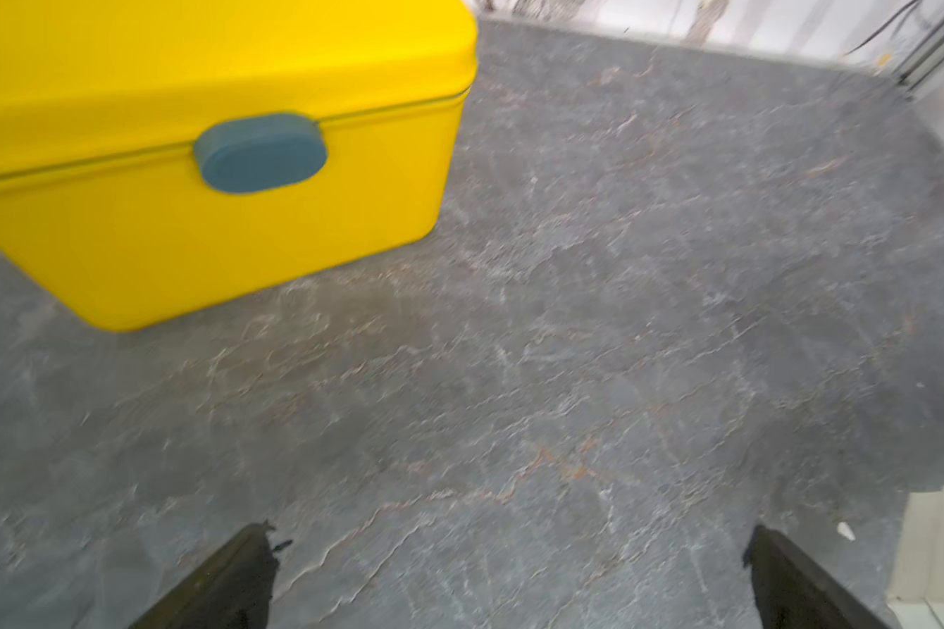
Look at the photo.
### Looking through the wrist camera, on which side of the gripper would you find the lid at 79,10: left or right?
left

### Would cropping away the left half of the photo leave the part of the box at 158,63 in it?
no

